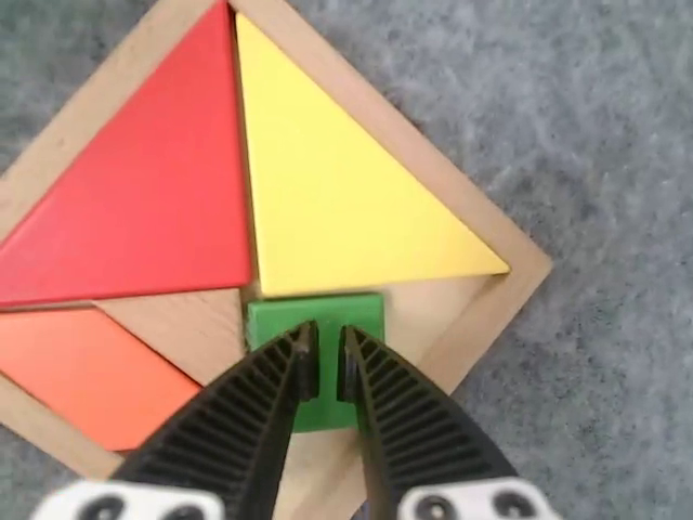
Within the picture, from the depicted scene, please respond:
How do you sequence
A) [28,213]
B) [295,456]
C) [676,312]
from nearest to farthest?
[28,213] → [295,456] → [676,312]

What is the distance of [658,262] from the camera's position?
15.3 cm

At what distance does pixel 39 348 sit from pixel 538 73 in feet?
0.49

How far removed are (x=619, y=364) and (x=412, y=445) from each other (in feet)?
0.33

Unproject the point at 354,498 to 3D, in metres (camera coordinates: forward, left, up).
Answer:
(0.134, -0.003, -0.067)

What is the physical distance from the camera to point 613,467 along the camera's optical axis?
6.17 inches

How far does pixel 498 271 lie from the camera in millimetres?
135

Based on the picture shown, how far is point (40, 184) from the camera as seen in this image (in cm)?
11.3

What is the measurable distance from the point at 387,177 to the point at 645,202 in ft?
0.28

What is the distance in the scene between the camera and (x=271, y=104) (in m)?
0.12

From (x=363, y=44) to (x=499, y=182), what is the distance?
54mm

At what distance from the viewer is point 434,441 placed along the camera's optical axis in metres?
0.09

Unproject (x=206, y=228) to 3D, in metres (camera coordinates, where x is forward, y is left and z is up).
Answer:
(0.119, 0.033, 0.006)

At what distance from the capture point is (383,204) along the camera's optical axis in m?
0.13

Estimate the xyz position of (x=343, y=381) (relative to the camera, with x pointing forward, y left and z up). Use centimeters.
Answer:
(11.5, 0.0, -3.0)

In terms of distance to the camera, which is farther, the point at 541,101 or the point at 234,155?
the point at 541,101

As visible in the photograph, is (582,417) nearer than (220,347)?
No

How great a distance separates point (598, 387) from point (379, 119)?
107mm

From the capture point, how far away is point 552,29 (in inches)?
5.52

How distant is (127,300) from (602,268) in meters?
0.14

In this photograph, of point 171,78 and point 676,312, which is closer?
point 171,78

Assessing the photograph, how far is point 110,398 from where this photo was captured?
0.389 ft

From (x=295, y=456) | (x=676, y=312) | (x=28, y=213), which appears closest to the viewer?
(x=28, y=213)
